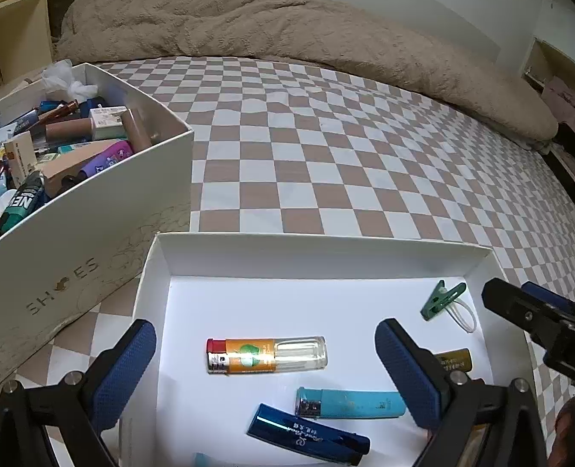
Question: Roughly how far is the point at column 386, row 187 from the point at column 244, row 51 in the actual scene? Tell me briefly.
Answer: Looks like 52.4 cm.

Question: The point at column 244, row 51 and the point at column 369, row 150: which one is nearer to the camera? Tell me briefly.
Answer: Looks like the point at column 369, row 150.

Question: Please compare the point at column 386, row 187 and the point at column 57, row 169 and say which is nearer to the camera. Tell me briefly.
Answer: Should be the point at column 57, row 169.

